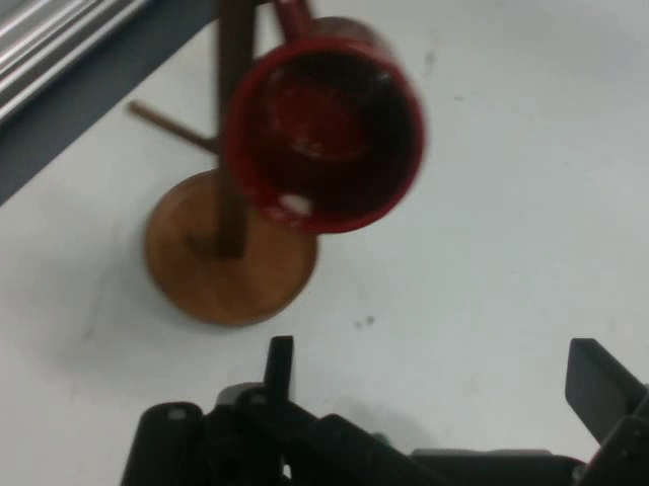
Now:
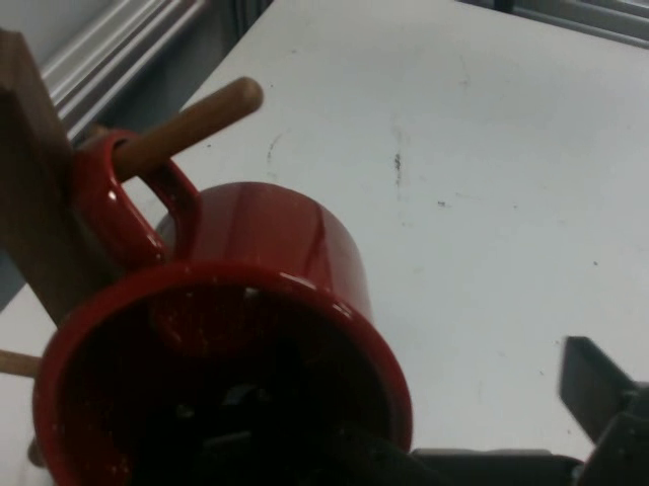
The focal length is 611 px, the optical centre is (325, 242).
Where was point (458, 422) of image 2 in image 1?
[433, 248]
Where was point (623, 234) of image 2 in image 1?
[589, 140]
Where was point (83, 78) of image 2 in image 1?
out of view
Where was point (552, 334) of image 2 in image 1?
[515, 202]
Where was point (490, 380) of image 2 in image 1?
[462, 225]
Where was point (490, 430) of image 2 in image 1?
[455, 257]
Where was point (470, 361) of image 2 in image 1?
[449, 210]
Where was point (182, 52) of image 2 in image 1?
out of view
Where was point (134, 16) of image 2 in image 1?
out of view
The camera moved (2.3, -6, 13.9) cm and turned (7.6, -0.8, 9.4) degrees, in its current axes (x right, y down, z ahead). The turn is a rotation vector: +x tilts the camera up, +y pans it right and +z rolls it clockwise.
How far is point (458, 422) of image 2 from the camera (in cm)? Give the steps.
In image 1: (433, 248)
Lens distortion: small
Corrected for the turn = (433, 248) rotated by (-7.6, 0.8, -9.4) degrees = (449, 311)
Parallax in y = 311 − 422 = -111 px
Pixels from centre = 311 − 242 = 69 px
Depth = (focal length × move down − pixels from centre × move ahead) / parallax = (611 × (-6) − 69 × 13.9) / (-111) = (-3666 − 959.1) / (-111) = -4625.1 / (-111) = 41.7 cm
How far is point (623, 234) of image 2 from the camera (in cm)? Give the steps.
In image 1: (589, 140)
Lens distortion: small
Corrected for the turn = (589, 140) rotated by (-7.6, 0.8, -9.4) degrees = (581, 180)
Parallax in y = 180 − 234 = -54 px
Pixels from centre = 180 − 242 = -62 px
Depth = (focal length × move down − pixels from centre × move ahead) / parallax = (611 × (-6) − (-62) × 13.9) / (-54) = (-3666 − (-861.8)) / (-54) = -2804.2 / (-54) = 51.9 cm
